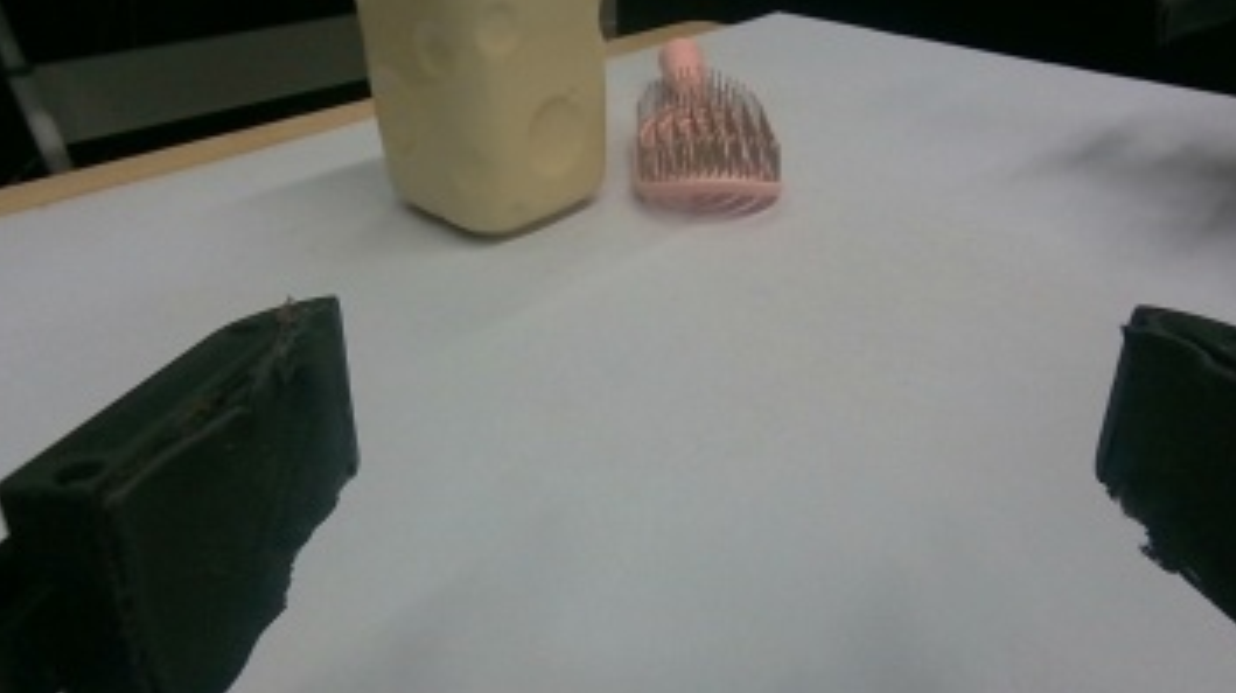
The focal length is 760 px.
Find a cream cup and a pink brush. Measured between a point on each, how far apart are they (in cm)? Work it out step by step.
Cream cup: at (481, 78), depth ≈ 28.8 cm
Pink brush: at (709, 145), depth ≈ 35.6 cm
Difference in the image plane ≈ 9.2 cm
Depth difference = 35.6 - 28.8 = 6.8 cm
Straight-line distance = √(difference in the image plane² + depth difference²) = √(9.2² + 6.8²) = 11.4 cm
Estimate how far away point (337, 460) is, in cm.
8.5
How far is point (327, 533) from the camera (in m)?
0.20
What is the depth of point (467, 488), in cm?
20.9
